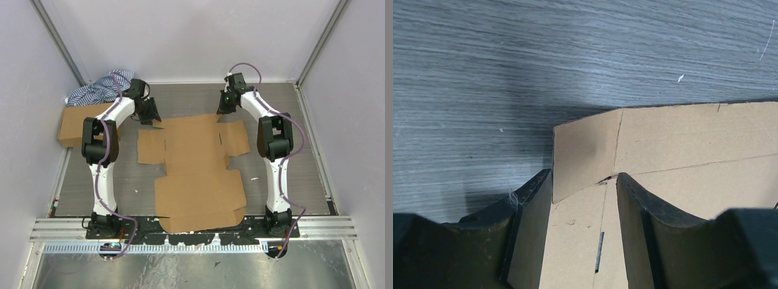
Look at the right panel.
By how much should the gripper move forward to bring its tips level with the sheet @ column 681, row 151? Round it. Spell it out.
Answer: Five centimetres
Work out how far left or right the sheet @ column 681, row 151 is from the claw. Round it. Spell it out.
Answer: Right by nine centimetres
